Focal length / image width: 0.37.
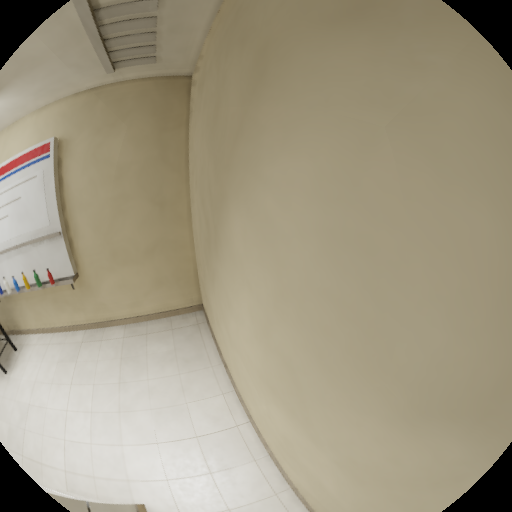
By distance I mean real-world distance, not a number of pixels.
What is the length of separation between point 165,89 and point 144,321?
2.72 meters

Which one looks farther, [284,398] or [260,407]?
[260,407]

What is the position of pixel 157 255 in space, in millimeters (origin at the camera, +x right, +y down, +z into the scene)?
(-1087, -6, 1912)

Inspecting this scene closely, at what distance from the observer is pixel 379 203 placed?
0.17 m

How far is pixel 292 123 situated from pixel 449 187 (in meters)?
0.26

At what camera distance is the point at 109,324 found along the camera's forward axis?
6.101 ft

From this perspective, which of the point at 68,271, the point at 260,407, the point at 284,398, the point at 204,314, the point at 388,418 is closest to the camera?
the point at 388,418

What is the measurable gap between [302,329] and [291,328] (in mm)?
44

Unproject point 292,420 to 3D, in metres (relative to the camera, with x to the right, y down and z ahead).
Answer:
(0.118, 0.534, 0.448)

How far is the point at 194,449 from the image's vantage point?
81.9 cm

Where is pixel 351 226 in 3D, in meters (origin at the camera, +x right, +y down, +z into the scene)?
(0.118, -0.037, 0.214)

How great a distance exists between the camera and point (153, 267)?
1936 millimetres

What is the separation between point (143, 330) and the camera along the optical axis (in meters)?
1.93

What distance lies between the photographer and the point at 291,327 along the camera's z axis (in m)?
0.39

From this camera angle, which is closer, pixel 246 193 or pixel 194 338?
pixel 246 193

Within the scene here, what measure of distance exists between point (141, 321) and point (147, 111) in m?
2.44

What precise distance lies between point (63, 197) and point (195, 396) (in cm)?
234.5

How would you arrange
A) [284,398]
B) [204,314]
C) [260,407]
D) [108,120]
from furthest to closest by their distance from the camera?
1. [204,314]
2. [108,120]
3. [260,407]
4. [284,398]

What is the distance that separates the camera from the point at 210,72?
669 millimetres

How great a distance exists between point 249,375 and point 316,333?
70.7 centimetres

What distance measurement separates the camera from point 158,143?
4.871 ft

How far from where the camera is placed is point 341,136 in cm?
19.1

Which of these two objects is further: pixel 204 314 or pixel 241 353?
pixel 204 314
